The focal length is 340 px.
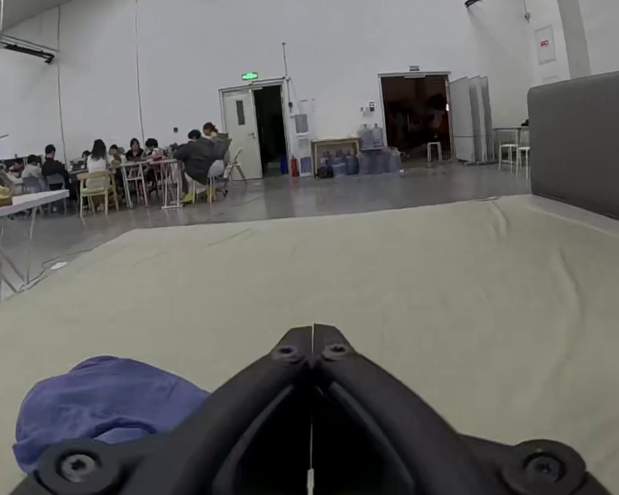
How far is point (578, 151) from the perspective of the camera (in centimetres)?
98.3

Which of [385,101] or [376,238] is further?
[385,101]

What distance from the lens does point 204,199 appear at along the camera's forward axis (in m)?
5.120

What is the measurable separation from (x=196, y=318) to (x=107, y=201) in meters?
4.949

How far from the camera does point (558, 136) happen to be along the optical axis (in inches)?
42.78

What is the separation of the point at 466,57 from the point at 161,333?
321.31 inches

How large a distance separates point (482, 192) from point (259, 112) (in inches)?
195.45

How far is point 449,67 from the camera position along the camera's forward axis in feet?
20.860

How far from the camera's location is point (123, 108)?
6455 mm

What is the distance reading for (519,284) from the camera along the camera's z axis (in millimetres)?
654

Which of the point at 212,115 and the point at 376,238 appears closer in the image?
the point at 376,238

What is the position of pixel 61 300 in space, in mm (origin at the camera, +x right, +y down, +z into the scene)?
(-680, 180, 770)

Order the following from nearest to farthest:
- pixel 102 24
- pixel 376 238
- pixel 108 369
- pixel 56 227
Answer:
pixel 108 369
pixel 376 238
pixel 56 227
pixel 102 24

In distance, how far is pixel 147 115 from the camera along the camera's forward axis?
21.452ft

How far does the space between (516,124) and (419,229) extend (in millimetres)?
7746

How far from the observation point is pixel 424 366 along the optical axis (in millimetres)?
486

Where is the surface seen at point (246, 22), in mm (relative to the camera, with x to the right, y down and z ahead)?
(-1382, -4758, 5987)

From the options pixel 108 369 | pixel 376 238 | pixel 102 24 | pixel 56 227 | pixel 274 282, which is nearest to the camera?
pixel 108 369

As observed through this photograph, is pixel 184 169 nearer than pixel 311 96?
Yes

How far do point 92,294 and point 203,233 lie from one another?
1.984ft

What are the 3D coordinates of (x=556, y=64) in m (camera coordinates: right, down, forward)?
(5.708, -3.827, 5.459)

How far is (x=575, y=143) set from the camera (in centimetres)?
99.1

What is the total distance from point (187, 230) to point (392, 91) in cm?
677.0
